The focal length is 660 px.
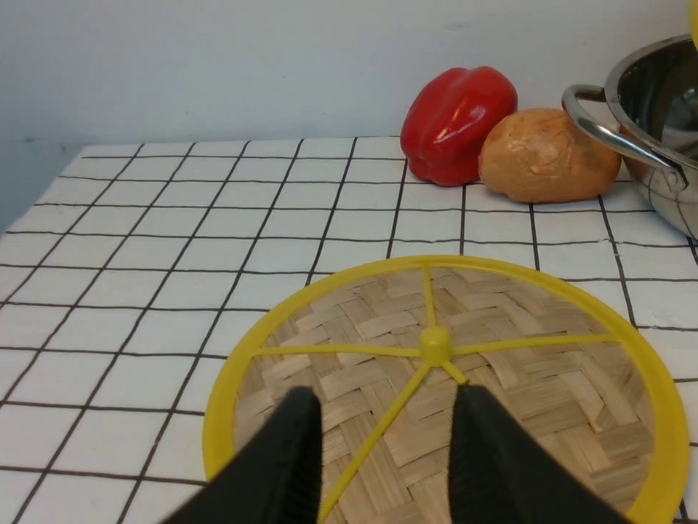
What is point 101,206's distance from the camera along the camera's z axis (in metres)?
0.521

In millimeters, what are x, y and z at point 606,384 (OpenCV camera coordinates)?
(115, 55, 289)

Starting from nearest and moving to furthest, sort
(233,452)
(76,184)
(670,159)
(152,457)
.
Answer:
(233,452)
(152,457)
(670,159)
(76,184)

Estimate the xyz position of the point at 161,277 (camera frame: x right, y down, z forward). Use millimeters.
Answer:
(-122, 10, 434)

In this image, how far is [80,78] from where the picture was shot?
1.919 feet

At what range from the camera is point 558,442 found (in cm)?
26.3

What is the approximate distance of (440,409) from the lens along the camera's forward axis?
0.909ft

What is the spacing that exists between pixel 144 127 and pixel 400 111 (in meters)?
0.234

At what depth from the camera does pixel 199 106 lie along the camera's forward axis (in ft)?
1.937

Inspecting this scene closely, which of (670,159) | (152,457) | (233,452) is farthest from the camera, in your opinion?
(670,159)

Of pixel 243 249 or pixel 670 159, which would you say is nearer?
pixel 670 159

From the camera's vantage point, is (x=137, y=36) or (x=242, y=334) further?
(x=137, y=36)

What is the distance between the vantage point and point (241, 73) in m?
0.566

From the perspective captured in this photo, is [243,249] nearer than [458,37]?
Yes

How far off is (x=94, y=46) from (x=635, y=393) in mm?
500

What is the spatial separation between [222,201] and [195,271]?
0.089 meters

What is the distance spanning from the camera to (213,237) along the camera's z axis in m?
0.469

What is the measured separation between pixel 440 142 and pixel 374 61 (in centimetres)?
11.8

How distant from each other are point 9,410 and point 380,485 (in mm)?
209

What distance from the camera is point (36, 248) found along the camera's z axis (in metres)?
0.475

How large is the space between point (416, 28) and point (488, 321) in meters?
0.297

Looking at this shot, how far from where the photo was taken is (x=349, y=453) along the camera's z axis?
0.266m

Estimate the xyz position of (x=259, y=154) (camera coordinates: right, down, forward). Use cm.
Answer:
(-7.7, -9.3, 57.2)
